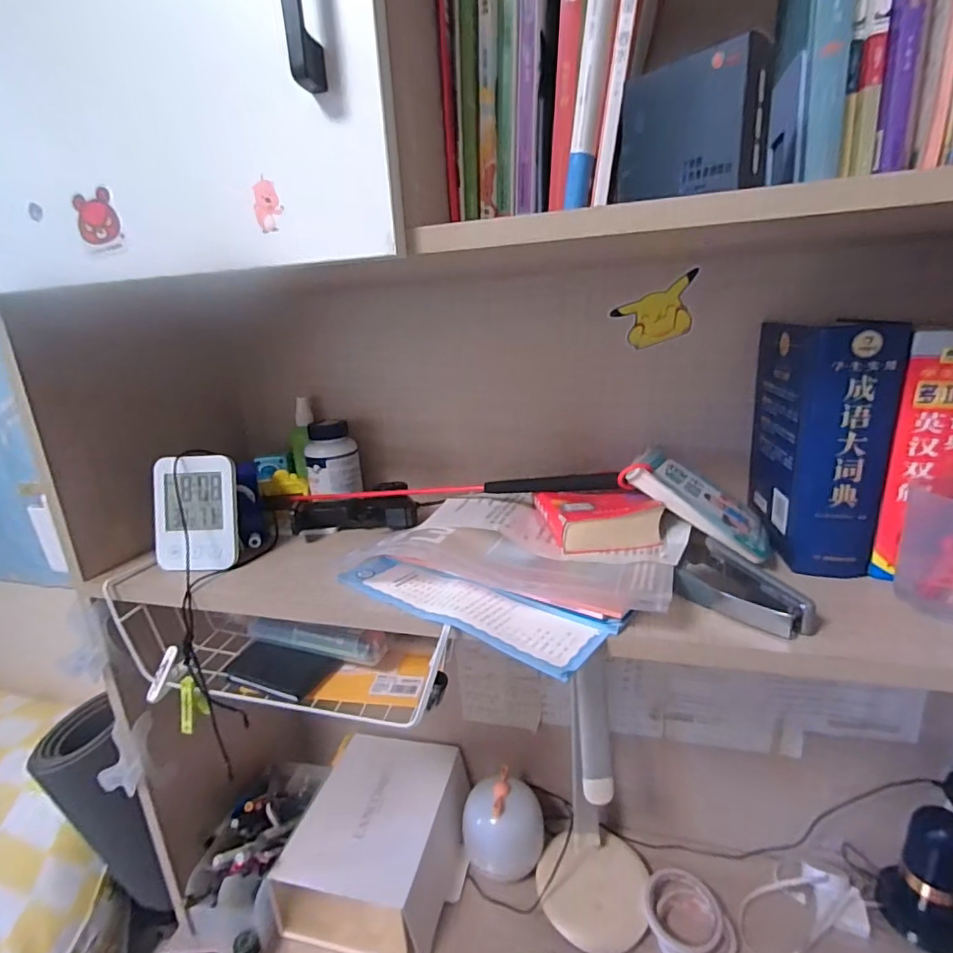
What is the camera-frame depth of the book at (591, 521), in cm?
52.4
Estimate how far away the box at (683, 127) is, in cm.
36.5
